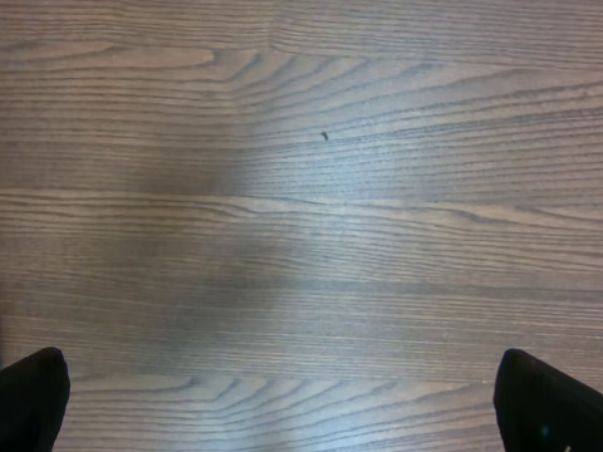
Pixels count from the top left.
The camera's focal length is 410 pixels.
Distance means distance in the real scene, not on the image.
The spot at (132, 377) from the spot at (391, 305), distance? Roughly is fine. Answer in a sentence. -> The Euclidean distance from the spot at (132, 377) to the spot at (391, 305) measures 239 mm.
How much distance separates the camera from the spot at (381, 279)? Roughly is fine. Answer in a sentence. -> The z-distance from the camera to the spot at (381, 279) is 365 mm.
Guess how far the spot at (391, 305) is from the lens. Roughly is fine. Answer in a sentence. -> The distance between the camera and the spot at (391, 305) comes out to 368 mm.
